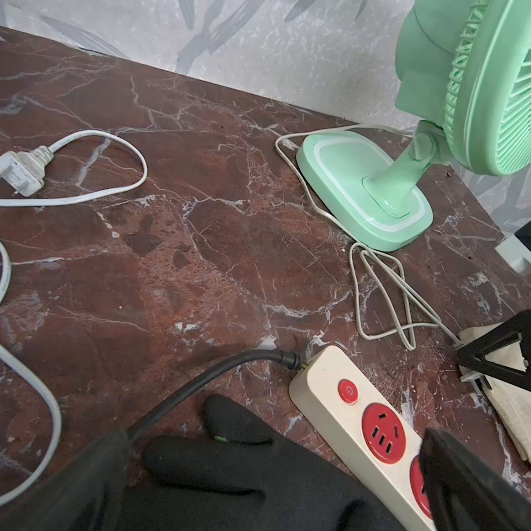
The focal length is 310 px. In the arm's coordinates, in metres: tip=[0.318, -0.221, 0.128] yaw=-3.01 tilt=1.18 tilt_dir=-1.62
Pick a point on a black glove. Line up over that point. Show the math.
Black glove: pixel (241, 489)
Where the gripper would land: (198, 487)
Error right in the picture ~ 0.024 m
Error up in the picture ~ 0.000 m
Picture right, in the arm's axes = (cos(yaw), sin(yaw)) = (cos(-3.01), sin(-3.01)) = (-0.991, -0.131)
Picture up, in the arm's axes = (-sin(yaw), cos(yaw)) = (0.131, -0.991)
Move = error right * picture right + error up * picture up = 0.024 * (-0.991, -0.131) + 0.000 * (0.131, -0.991) = (-0.024, -0.003) m
New position = tip + move = (0.318, -0.221) + (-0.024, -0.003) = (0.294, -0.224) m
Distance to move = sqrt((-0.024)**2 + (-0.003)**2) = 0.024 m
Already lined up (within 0.02 m)? 0.024 >= 0.02, so no
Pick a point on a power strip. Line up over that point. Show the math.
Power strip: pixel (349, 427)
Where the gripper would land: (198, 487)
Error right in the picture ~ 0.095 m
Error up in the picture ~ 0.034 m
Picture right, in the arm's axes = (cos(yaw), sin(yaw)) = (cos(-3.01), sin(-3.01)) = (-0.991, -0.131)
Picture up, in the arm's axes = (-sin(yaw), cos(yaw)) = (0.131, -0.991)
Move = error right * picture right + error up * picture up = 0.095 * (-0.991, -0.131) + 0.034 * (0.131, -0.991) = (-0.090, -0.046) m
New position = tip + move = (0.318, -0.221) + (-0.090, -0.046) = (0.228, -0.267) m
Distance to move = sqrt((-0.090)**2 + (-0.046)**2) = 0.101 m
Already lined up (within 0.02 m)? 0.101 >= 0.02, so no
